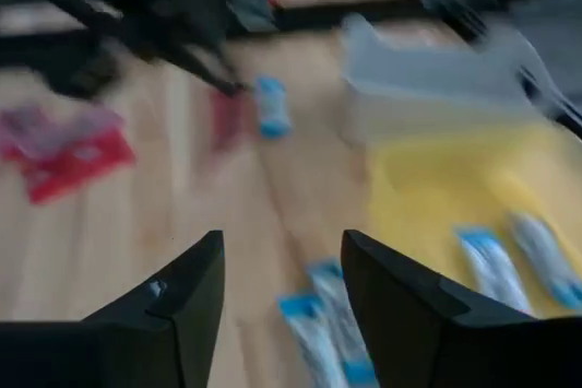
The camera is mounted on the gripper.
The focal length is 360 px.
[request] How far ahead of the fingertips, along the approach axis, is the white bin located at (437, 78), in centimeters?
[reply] 36.5 cm
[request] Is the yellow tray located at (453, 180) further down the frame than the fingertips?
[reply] No
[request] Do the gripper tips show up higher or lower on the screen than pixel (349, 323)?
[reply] Higher
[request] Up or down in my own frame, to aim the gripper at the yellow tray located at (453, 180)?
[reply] Down
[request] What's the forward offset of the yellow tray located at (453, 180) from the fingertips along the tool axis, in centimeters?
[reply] 24.0 cm
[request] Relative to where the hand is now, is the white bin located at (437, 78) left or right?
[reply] Right
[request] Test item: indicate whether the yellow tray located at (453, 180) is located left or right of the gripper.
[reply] Right
